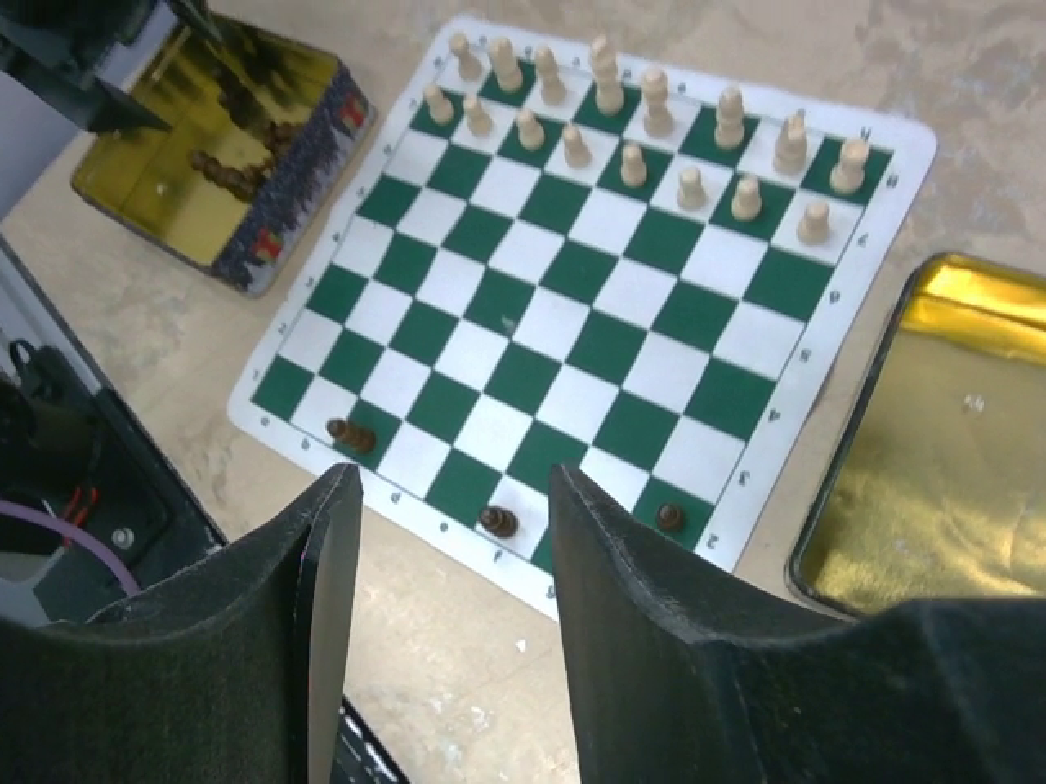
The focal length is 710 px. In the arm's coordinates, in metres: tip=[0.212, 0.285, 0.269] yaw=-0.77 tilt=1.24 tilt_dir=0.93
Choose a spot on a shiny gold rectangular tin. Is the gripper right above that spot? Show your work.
Shiny gold rectangular tin: pixel (979, 497)
Going straight down, the gripper lands at: (620, 574)
Error right in the picture ~ 0.171 m
Error up in the picture ~ 0.031 m
Picture right, in the arm's axes = (cos(yaw), sin(yaw)) = (cos(-0.77), sin(-0.77)) = (0.718, -0.696)
Picture up, in the arm's axes = (-sin(yaw), cos(yaw)) = (0.696, 0.718)
Move = error right * picture right + error up * picture up = 0.171 * (0.718, -0.696) + 0.031 * (0.696, 0.718) = (0.144, -0.097) m
Target = tip + move = (0.212, 0.285) + (0.144, -0.097) = (0.356, 0.188) m
Length of the move = sqrt(0.144**2 + (-0.097)**2) = 0.174 m
Lined up (within 0.02 m)? 0.174 >= 0.02, so no
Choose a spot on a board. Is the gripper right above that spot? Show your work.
Board: pixel (536, 319)
Going straight down, the gripper lands at: (620, 574)
Error right in the picture ~ -0.039 m
Error up in the picture ~ 0.153 m
Picture right, in the arm's axes = (cos(yaw), sin(yaw)) = (cos(-0.77), sin(-0.77)) = (0.718, -0.696)
Picture up, in the arm's axes = (-sin(yaw), cos(yaw)) = (0.696, 0.718)
Move = error right * picture right + error up * picture up = -0.039 * (0.718, -0.696) + 0.153 * (0.696, 0.718) = (0.078, 0.137) m
Target = tip + move = (0.212, 0.285) + (0.078, 0.137) = (0.290, 0.422) m
Length of the move = sqrt(0.078**2 + 0.137**2) = 0.158 m
Lined up (within 0.02 m)? 0.158 >= 0.02, so no
